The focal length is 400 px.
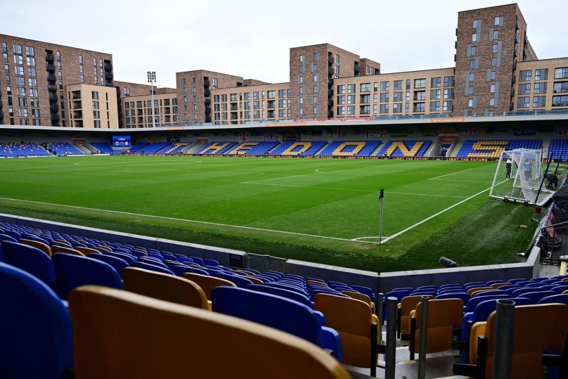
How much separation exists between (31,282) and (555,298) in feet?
15.7

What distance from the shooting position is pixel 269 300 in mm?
2256

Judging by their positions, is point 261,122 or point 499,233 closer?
point 499,233

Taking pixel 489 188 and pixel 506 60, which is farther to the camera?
pixel 506 60

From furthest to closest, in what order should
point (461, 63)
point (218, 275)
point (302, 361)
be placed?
point (461, 63)
point (218, 275)
point (302, 361)

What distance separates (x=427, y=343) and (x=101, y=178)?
31679mm

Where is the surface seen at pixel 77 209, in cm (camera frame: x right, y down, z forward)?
(-982, 94, 1881)

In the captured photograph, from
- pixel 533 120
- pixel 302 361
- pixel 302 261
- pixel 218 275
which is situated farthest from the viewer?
pixel 533 120

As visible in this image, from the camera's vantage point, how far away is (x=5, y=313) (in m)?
1.60

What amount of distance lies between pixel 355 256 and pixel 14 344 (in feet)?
35.0

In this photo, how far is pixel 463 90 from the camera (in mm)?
69938

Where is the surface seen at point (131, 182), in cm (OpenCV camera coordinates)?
(-1135, -55, 2944)

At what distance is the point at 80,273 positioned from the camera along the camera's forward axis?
3.09 metres

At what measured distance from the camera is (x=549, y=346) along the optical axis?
10.7 feet

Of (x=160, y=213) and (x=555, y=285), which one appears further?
(x=160, y=213)

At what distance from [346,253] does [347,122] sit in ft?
201

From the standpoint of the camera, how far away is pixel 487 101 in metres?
68.0

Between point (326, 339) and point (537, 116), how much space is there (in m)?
63.3

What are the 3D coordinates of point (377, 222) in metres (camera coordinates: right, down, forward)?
(3.80, 1.35, 16.02)

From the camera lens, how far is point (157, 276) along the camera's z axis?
2318mm

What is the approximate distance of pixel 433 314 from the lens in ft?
16.1

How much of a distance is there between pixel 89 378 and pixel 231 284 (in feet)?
7.75

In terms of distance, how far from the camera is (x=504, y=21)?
6519cm
